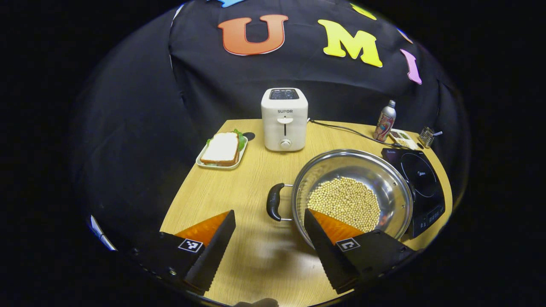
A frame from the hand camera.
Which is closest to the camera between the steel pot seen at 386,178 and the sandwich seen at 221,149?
Pretty sure it's the steel pot.

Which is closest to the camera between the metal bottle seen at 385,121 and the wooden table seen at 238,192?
Pretty sure it's the wooden table.

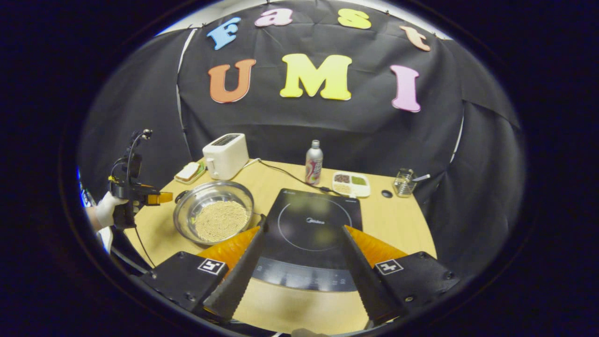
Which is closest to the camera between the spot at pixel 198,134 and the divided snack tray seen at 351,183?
Pretty sure it's the divided snack tray seen at 351,183.

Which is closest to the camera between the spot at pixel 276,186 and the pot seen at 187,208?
Pretty sure it's the pot seen at 187,208.

